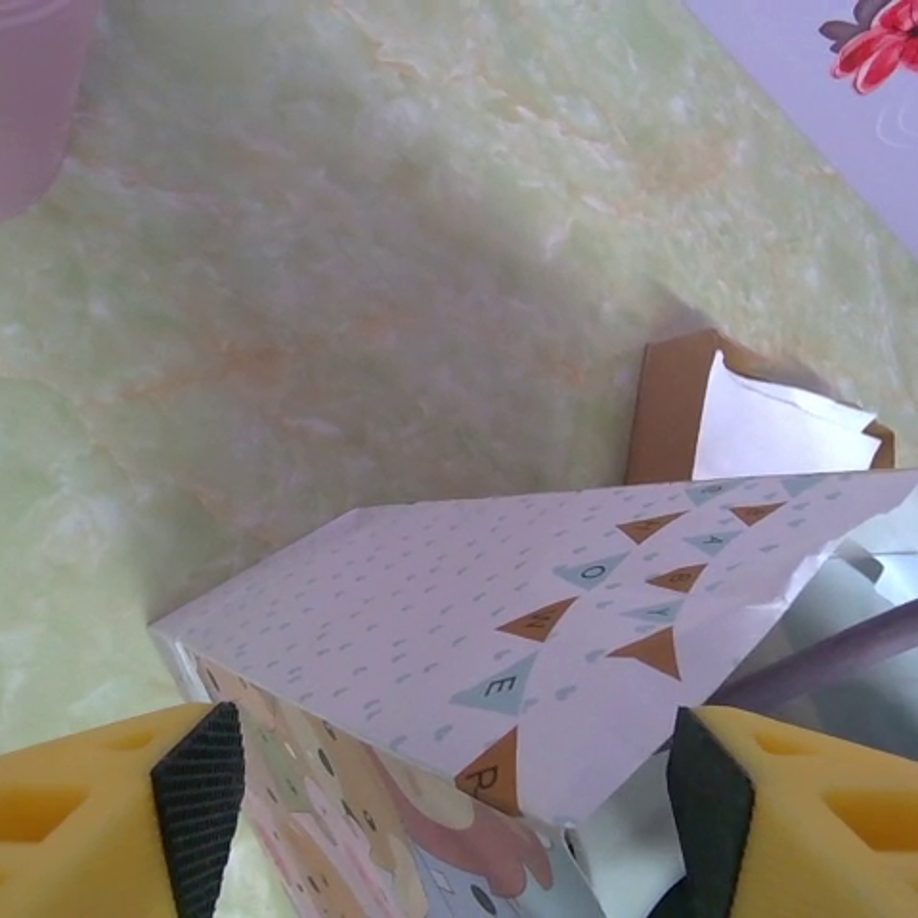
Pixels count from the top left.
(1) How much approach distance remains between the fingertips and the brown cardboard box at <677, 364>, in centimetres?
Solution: 37.3 cm
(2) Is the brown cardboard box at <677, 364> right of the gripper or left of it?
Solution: right
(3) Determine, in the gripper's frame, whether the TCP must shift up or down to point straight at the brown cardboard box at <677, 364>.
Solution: down
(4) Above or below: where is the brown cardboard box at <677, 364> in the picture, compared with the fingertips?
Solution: above
